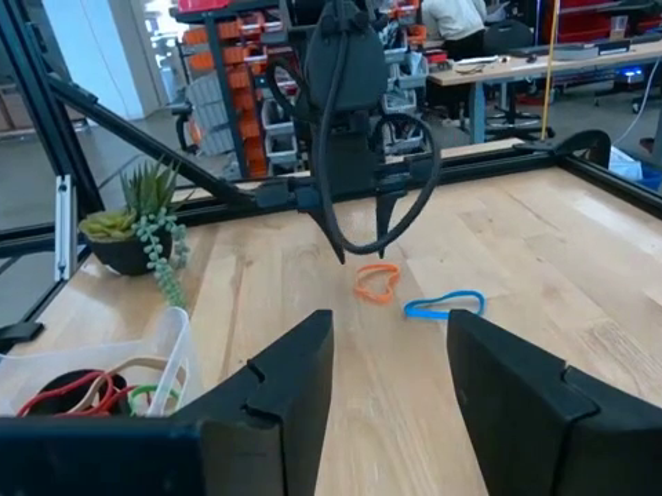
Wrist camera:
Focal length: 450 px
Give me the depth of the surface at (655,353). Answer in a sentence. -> The surface at (655,353) sits about 0.320 m away.
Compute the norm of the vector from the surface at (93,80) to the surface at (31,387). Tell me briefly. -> Straight line: 5.118 m.
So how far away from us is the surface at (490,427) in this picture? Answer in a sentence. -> It's 0.081 m away.
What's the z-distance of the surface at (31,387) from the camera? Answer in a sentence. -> That's 0.393 m.
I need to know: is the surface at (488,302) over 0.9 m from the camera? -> nope
